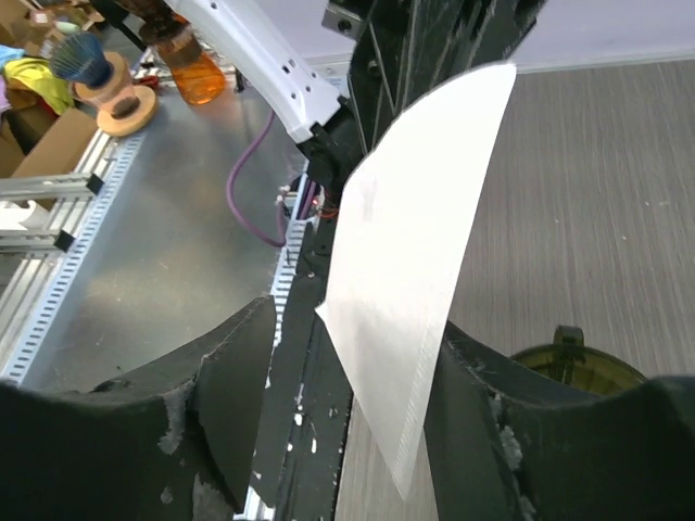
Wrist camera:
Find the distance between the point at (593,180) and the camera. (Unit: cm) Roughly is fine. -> 52
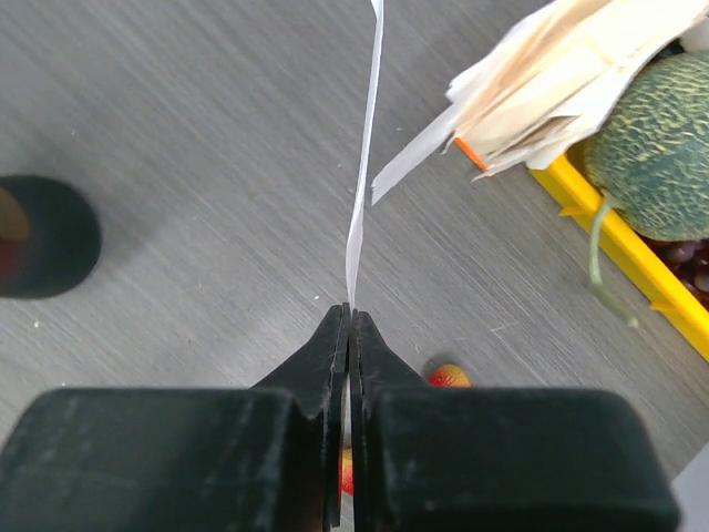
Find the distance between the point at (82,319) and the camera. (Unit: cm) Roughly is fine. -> 33
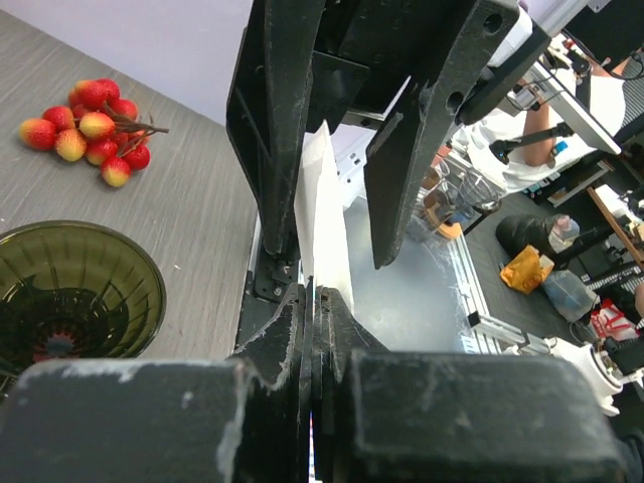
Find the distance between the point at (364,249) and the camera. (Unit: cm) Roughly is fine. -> 79
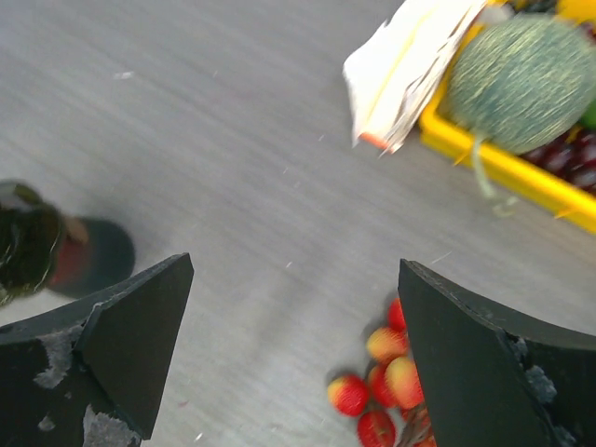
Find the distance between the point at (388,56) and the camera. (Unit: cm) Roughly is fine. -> 34
